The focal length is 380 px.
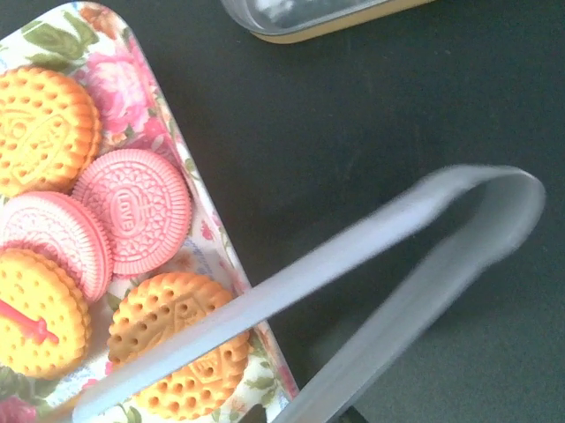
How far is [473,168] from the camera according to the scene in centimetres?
11.7

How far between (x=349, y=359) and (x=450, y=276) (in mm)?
42

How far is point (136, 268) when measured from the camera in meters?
0.13

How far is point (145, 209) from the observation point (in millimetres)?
132

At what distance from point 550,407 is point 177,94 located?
0.16 meters

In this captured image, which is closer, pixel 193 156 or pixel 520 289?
pixel 520 289

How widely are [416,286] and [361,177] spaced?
40 mm

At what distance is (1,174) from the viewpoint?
5.46 inches

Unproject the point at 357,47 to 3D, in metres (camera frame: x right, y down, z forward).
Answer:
(0.026, -0.056, 0.129)

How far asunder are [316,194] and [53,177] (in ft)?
0.30

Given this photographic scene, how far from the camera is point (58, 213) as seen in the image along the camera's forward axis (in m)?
0.13

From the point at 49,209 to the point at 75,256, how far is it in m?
0.02

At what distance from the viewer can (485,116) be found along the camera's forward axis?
12.1 cm

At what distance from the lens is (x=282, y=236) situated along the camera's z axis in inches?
5.24

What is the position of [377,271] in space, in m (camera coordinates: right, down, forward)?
(0.032, 0.020, 0.127)

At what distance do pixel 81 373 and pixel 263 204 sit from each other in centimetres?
9.2

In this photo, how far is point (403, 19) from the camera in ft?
0.42

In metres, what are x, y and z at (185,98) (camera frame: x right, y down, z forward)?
(-0.035, -0.041, 0.141)

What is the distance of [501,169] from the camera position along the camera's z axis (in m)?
0.12

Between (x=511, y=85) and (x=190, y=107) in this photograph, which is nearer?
(x=511, y=85)
